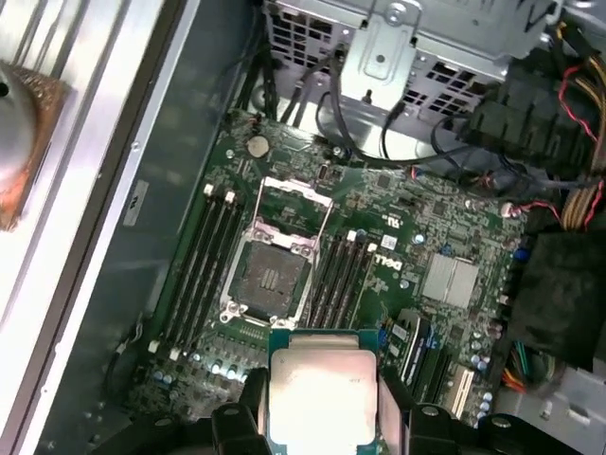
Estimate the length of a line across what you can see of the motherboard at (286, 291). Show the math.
Actual size ~ 30.8 cm
Opposite edges: (175, 257), (490, 356)
Size in pixels = sqrt((490 - 175)**2 + (356 - 257)**2) = 330 px
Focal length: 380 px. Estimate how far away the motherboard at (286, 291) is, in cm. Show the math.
Distance = focal length * actual size / size in pixels = 380 * 30.8 / 330 = 35.5 cm
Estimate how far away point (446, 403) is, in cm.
34.1
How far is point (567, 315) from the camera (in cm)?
26.6
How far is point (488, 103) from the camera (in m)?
0.286
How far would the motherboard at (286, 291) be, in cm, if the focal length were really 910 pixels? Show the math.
Distance = focal length * actual size / size in pixels = 910 * 30.8 / 330 = 84.9 cm
